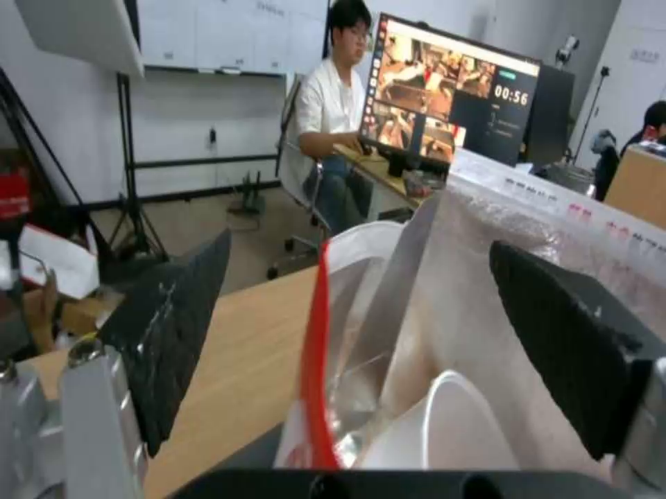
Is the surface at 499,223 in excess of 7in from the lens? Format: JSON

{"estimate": true}

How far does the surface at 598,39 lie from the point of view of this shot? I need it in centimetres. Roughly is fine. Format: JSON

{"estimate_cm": 471}

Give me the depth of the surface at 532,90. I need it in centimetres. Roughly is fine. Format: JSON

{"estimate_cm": 128}

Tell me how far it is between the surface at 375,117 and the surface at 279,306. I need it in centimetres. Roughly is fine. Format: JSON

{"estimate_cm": 85}

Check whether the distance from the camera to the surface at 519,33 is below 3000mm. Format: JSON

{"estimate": false}

